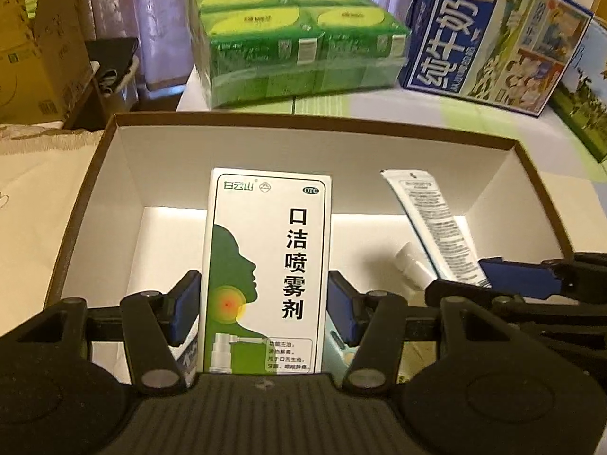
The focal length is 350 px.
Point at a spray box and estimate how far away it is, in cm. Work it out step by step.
Position in the image: (266, 270)
Endpoints: (202, 269), (326, 278)
Apparent size = sqrt((326 - 202)^2 + (278 - 269)^2) = 124 px
Physical size ≈ 5.2 cm
Distance from the camera = focal length * physical size / apparent size = 350 * 5.2 / 124 = 14.7 cm
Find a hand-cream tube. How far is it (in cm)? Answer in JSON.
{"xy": [434, 227], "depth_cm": 18.0}
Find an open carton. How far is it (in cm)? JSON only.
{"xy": [321, 156], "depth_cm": 27.2}
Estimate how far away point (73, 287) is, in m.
0.177
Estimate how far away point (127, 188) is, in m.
0.277
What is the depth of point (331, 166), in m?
0.282
